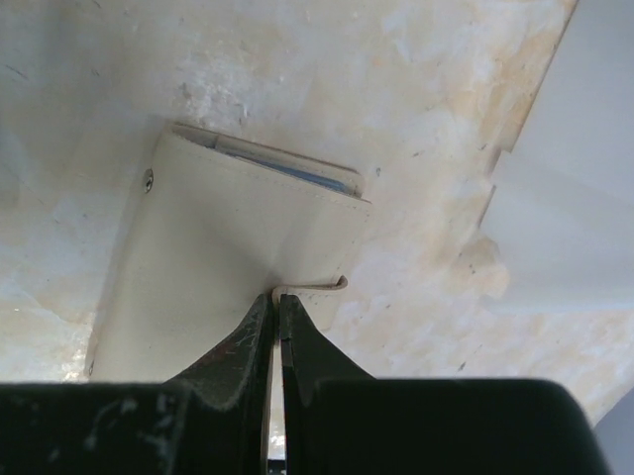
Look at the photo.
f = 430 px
1. Locate the blue-grey card with one point.
(298, 174)
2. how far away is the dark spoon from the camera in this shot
I can't answer that: there isn't a dark spoon in the photo.
3. At which pixel can you see the card holder, and how far away, in cm?
(227, 228), 13.3 cm
